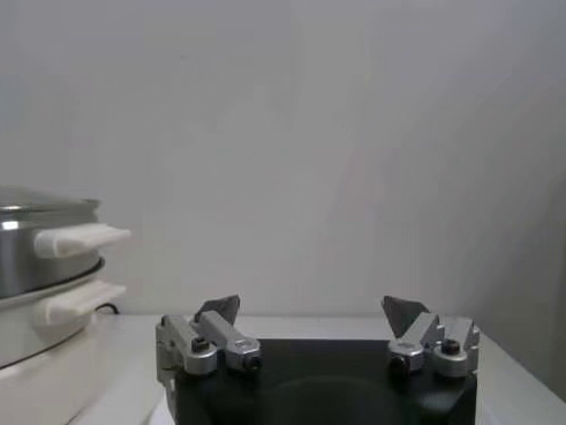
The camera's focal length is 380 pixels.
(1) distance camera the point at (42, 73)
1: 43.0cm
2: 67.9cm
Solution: 2
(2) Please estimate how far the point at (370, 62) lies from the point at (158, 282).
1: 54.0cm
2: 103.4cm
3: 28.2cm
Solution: 1
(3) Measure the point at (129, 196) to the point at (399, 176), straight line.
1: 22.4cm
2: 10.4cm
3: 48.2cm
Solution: 3
